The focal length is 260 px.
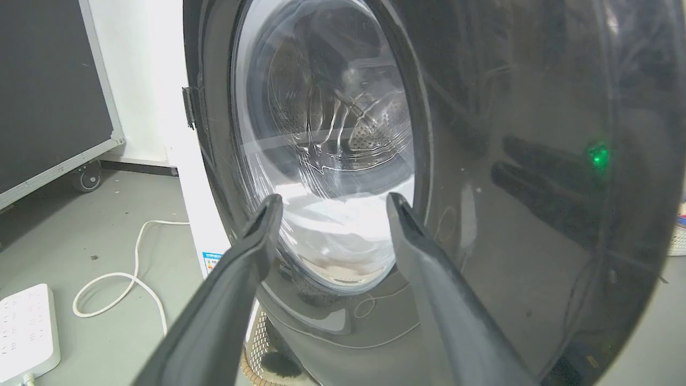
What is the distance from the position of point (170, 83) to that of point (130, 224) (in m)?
0.699

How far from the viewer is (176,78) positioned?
38.7cm

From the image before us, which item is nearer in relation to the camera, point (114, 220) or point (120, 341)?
point (120, 341)

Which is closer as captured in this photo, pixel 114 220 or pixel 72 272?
pixel 72 272

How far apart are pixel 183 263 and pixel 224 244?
27.3 cm

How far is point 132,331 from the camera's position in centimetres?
55.3

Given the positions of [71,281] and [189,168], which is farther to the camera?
[71,281]

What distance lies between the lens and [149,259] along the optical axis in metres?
0.731

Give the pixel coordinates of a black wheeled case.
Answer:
(49, 107)

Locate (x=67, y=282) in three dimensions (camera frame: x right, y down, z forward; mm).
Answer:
(-711, 246, 643)

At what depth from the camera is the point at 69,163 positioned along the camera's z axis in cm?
86.3

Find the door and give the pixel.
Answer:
[509,187]

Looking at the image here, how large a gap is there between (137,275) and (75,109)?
0.645 metres

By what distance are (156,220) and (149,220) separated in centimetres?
2.6

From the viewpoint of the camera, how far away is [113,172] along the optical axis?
114.9 cm

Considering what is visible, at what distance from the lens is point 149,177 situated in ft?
3.701

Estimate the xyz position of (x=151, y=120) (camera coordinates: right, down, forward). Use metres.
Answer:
(-0.754, -0.270, 1.021)

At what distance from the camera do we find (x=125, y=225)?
2.789 feet

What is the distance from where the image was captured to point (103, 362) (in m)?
0.494
